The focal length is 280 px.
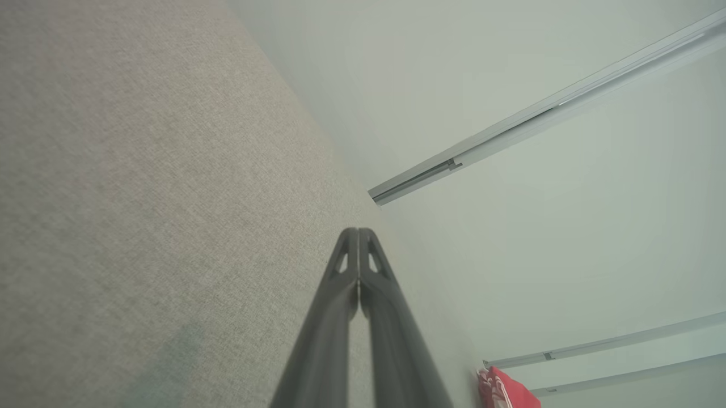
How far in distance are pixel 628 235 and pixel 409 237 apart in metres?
0.655

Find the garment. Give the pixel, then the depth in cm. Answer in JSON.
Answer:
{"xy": [507, 390], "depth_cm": 45.4}

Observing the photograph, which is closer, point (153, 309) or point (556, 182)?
point (153, 309)

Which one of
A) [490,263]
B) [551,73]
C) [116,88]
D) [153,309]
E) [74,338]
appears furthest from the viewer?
[490,263]

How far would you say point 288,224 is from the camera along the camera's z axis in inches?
9.55

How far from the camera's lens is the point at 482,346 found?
1.212 metres

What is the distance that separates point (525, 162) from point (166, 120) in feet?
2.571

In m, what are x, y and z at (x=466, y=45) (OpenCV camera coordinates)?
(0.214, -0.363, 0.582)

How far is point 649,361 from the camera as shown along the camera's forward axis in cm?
101.6

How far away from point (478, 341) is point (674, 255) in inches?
29.01

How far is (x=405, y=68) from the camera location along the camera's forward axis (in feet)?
2.035

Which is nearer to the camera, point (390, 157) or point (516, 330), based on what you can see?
point (390, 157)

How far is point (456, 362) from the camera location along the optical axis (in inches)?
18.58

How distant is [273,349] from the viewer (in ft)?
0.597

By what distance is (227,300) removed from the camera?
0.555 feet

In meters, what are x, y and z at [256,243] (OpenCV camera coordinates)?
(-0.080, 0.020, 0.205)

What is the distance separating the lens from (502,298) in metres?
1.026

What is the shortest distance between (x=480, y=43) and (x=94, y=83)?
0.649m
